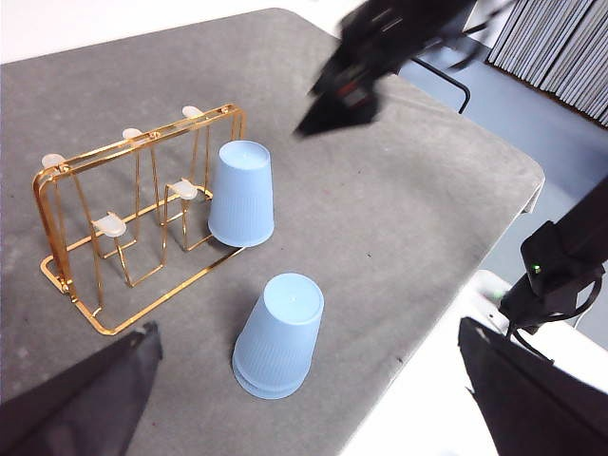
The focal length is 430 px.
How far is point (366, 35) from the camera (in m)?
0.397
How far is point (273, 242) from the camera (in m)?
0.609
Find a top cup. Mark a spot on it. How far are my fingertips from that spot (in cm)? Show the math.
Where the fingertips would meet: pixel (314, 332), depth ~ 12.3 cm
Top cup: pixel (241, 218), depth ~ 51.3 cm
Ahead = object depth - fingertip depth = 51.3 - 12.3 = 39.0 cm
Right of the fingertips ~ -8.4 cm
Down from the fingertips ~ -4.2 cm
Total distance = sqrt(ahead**2 + right**2 + down**2) = sqrt(39.0**2 + (-8.4)**2 + (-4.2)**2) = 40.1 cm
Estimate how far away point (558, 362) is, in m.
0.595
